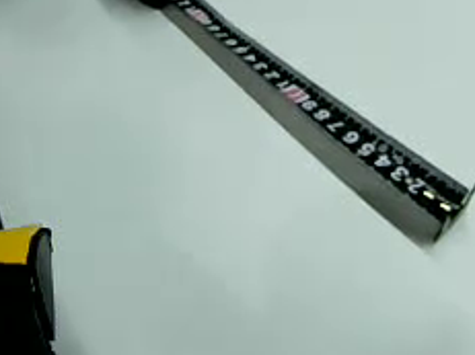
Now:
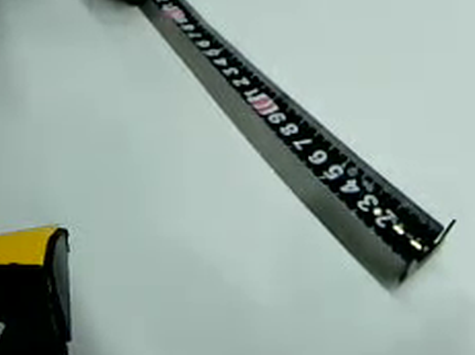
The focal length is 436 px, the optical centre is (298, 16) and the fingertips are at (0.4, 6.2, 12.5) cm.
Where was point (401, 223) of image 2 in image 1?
[431, 188]
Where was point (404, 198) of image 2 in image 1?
[431, 167]
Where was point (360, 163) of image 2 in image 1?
[388, 139]
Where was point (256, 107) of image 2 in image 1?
[289, 97]
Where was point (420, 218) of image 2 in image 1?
[447, 184]
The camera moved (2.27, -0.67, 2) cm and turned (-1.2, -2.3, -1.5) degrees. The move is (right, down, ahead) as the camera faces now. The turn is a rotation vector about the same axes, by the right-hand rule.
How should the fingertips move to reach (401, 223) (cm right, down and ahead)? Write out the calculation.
In image 1: (431, 188)
Lens distortion: large, but it has little effect on this depth
Without the rotation = (431, 188) rotated by (1.2, 2.3, 1.5) degrees = (445, 183)
Parallax in x = 445 - 401 = 44 px
Pixels from centre = 445 - 298 = 147 px
Depth = (focal length * move right - pixels from centre * move ahead) / parallax = (436 * 2.27 - 147 * 2) / 44 = (989.72 - 294) / 44 = 695.72 / 44 = 15.8 cm
Right of the camera: about 4.2 cm
Down from the camera: about 8.3 cm
From the fingertips = (right, down, depth) - fingertips = (4.2, 8.3, 15.8) - (0.4, 6.2, 12.5) = (3.8, 2.1, 3.3) cm
Between the fingers? no
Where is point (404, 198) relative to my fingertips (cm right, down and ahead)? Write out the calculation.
In image 1: (431, 167)
Lens distortion: too large to triangulate
Depth: about 16.0 cm
Right of the camera: about 4.2 cm
Down from the camera: about 7.3 cm
From the fingertips = (right, down, depth) - fingertips = (4.2, 7.3, 16.0) - (0.4, 6.2, 12.5) = (3.8, 1.1, 3.5) cm
Between the fingers? no
